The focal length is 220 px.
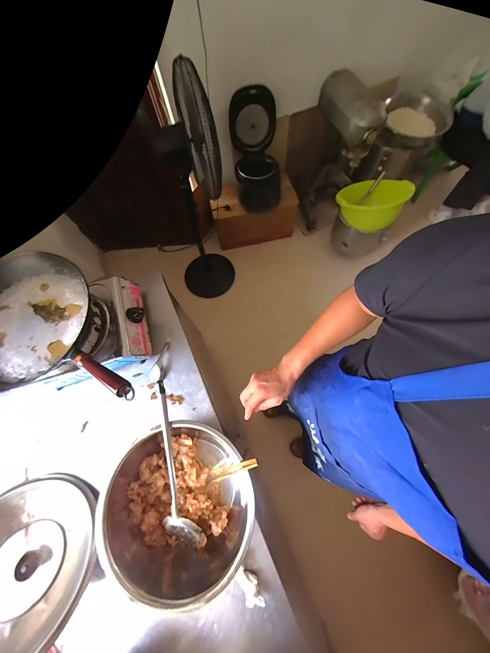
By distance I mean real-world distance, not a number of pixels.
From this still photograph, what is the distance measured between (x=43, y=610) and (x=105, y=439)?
334mm

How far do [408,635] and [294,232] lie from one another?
8.071ft

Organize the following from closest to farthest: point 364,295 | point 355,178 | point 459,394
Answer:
point 459,394 → point 364,295 → point 355,178

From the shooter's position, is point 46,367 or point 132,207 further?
point 132,207

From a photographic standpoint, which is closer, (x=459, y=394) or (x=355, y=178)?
(x=459, y=394)

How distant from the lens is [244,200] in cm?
160.6

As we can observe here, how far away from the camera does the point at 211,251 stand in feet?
5.911

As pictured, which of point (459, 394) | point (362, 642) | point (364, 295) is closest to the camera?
point (459, 394)

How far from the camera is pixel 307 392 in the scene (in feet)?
1.781

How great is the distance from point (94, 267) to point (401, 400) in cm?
194.3

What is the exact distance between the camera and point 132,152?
47.21 inches

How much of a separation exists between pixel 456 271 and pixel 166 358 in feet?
2.324

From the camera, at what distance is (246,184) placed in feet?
4.791

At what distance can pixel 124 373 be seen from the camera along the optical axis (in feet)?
2.320

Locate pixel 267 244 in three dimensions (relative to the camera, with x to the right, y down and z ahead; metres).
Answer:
(0.183, -0.667, 1.818)

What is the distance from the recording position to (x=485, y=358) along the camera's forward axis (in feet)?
0.536

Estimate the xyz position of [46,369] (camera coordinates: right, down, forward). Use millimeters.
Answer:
(-471, 103, 532)

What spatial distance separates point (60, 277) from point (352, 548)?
1871mm

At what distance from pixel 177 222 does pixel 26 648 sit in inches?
70.13

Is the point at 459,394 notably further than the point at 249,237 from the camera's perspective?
No

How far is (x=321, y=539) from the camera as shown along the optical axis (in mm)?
1277

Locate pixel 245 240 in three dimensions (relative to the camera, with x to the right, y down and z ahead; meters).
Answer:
(0.001, -0.687, 1.786)

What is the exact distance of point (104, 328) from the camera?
65.4 cm
